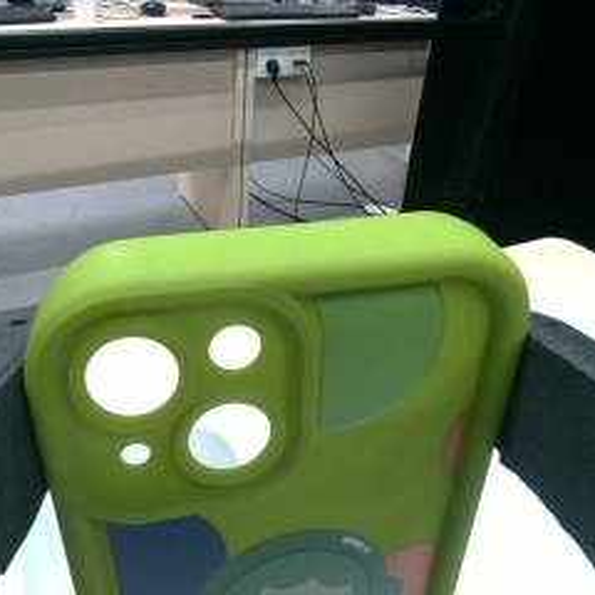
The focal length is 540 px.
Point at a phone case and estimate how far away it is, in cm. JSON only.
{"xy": [268, 365], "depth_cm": 7.2}
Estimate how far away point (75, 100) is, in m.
1.463
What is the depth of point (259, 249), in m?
0.071
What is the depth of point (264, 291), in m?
0.067
